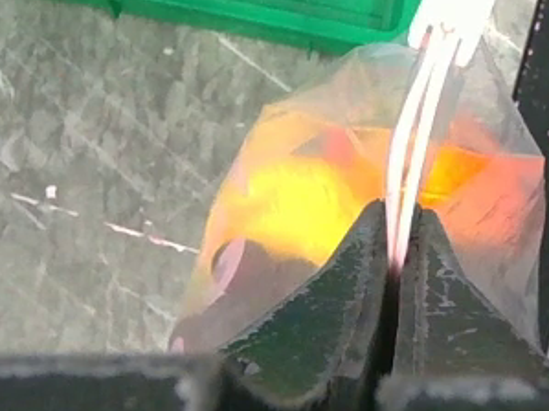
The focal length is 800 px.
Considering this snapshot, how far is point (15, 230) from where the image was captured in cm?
51.2

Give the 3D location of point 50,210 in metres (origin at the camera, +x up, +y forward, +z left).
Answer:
(-0.001, 0.514, 0.130)

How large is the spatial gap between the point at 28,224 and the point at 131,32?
13.5 cm

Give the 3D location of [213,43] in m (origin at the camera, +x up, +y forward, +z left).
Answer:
(0.107, 0.531, 0.038)

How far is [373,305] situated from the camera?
97mm

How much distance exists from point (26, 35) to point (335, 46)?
0.654 ft

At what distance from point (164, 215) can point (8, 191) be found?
93mm

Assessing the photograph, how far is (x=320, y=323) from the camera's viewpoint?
3.58 inches

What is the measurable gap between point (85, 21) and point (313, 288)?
471 mm

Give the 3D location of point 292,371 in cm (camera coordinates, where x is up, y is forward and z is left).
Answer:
(-1.6, 7.8, -0.2)

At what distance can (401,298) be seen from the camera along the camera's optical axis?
0.101 meters

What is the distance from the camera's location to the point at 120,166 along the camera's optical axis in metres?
0.517

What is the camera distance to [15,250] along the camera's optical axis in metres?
0.510

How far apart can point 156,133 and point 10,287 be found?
4.78 inches

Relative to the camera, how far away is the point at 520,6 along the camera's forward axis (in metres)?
0.528

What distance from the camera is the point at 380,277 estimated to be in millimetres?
106

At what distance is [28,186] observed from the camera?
517 millimetres
